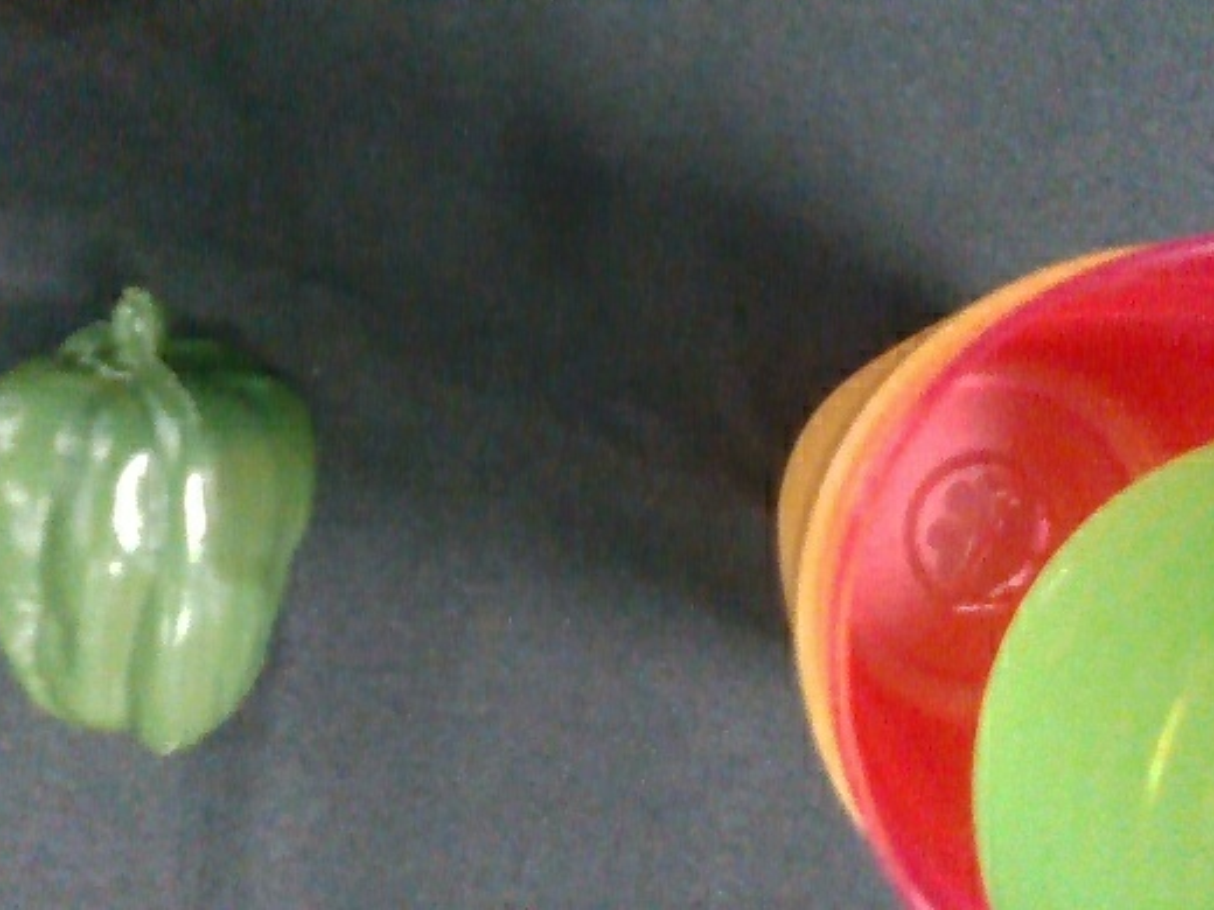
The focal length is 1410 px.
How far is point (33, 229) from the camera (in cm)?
23.2
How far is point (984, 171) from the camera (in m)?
0.23
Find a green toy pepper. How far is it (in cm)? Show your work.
Pixel: (134, 467)
Edge pixels: (54, 713), (182, 338)
Size in the image = √((182 − 54)² + (713 − 338)²) = 396 px
Real size ≈ 5.6 cm
Depth = focal length × real size ÷ size in the image = 1410 × 5.6 ÷ 396 = 19.9 cm
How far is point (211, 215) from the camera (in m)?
0.23
